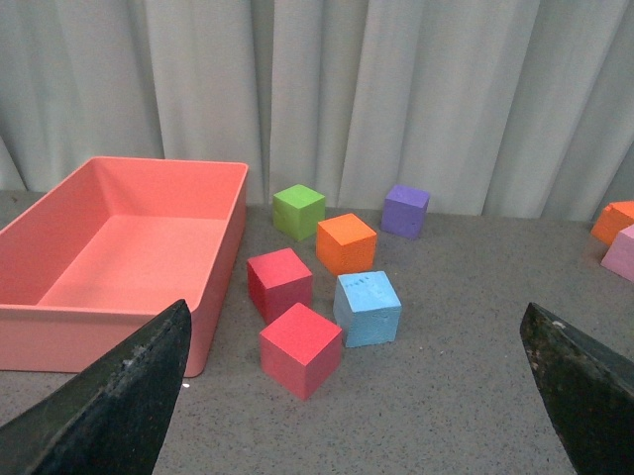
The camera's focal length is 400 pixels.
How far is the speckled blue block seen at 367,309 displaced sideways from the gripper fingers, in cm? Round it. right by 4
How far forward of the tool tip is the speckled blue block seen at 367,309, along the tool axis, in cm? Round it. 25
